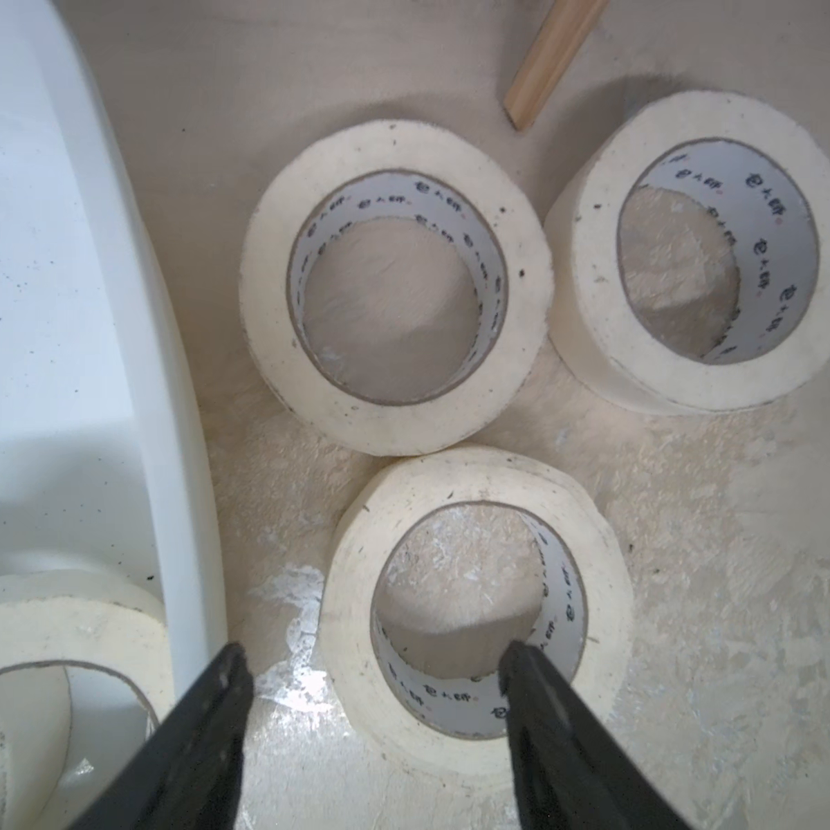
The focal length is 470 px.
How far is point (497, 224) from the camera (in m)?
0.173
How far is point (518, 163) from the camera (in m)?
0.211
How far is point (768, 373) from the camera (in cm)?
17.8
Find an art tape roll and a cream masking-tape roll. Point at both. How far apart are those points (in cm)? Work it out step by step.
Art tape roll: pixel (386, 168), depth ≈ 17.2 cm
Cream masking-tape roll: pixel (433, 718), depth ≈ 17.3 cm
Difference across the image ≈ 19.1 cm
Depth difference = 17.3 - 17.2 = 0.1 cm
Total distance = √(difference across the image² + depth difference²) = √(19.1² + 0.1²) = 19.1 cm
